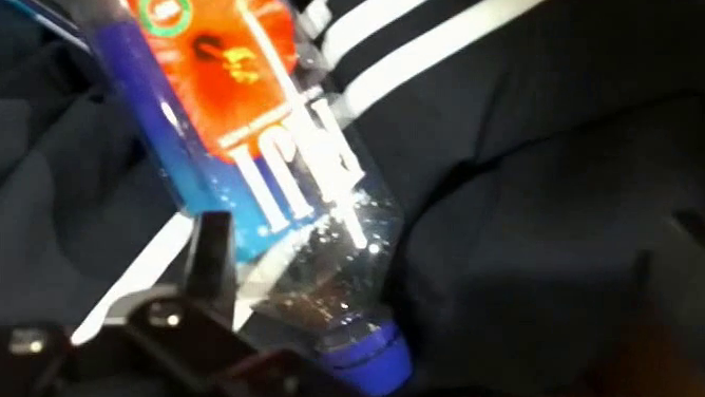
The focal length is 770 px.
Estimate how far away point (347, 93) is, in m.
0.264
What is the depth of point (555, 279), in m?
0.249
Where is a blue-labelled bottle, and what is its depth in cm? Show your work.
Position in the image: (212, 65)
Endpoints: (179, 200), (340, 114)
Apparent size = sqrt((340 - 179)^2 + (200 - 114)^2) = 183 px
Real size ≈ 6.1 cm
Distance = focal length * real size / apparent size = 770 * 6.1 / 183 = 25.7 cm
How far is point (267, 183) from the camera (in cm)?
24.8
